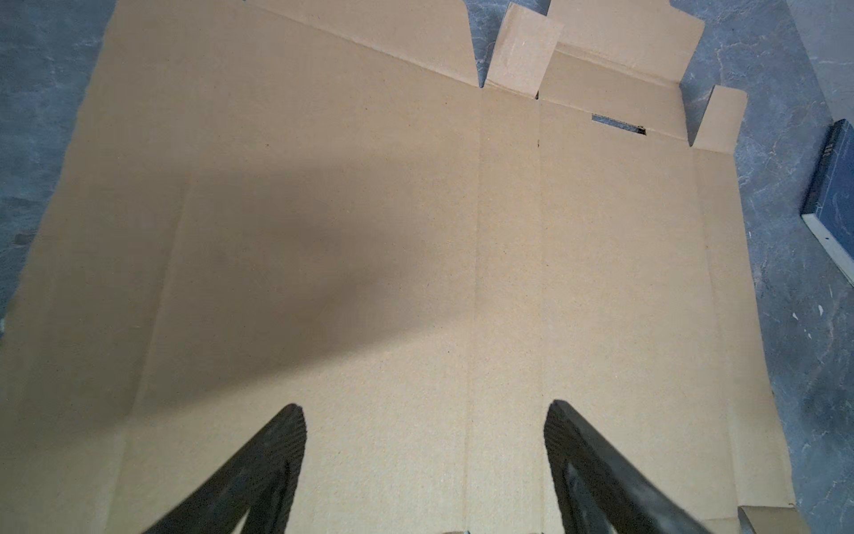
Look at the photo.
**fingers -> the cardboard at <387, 245>: lateral, vertical, depth?
a. right by 2.2 centimetres; up by 1.0 centimetres; forward by 10.3 centimetres
b. left by 2.2 centimetres; up by 1.0 centimetres; forward by 10.3 centimetres**
b

